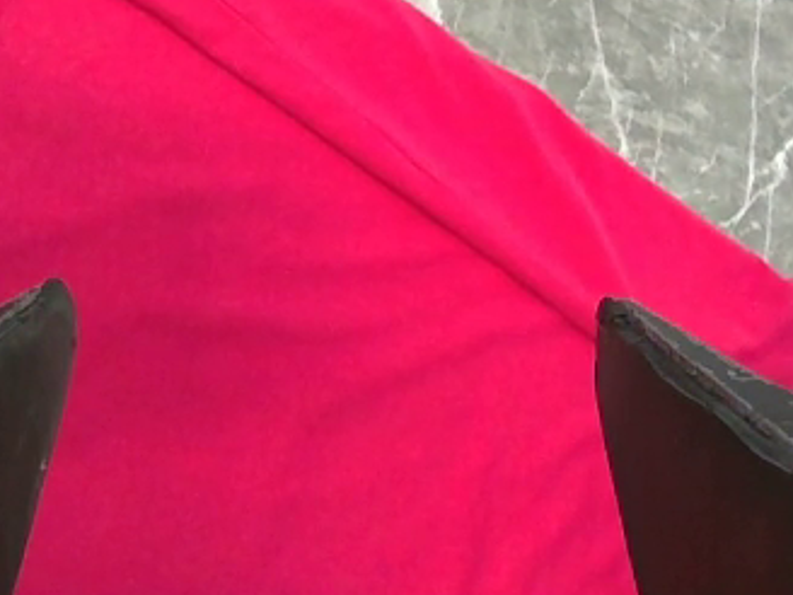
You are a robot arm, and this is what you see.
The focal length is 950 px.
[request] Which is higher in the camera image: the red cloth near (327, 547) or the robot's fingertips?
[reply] the robot's fingertips
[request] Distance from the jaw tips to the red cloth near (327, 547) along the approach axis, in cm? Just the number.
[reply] 4.2
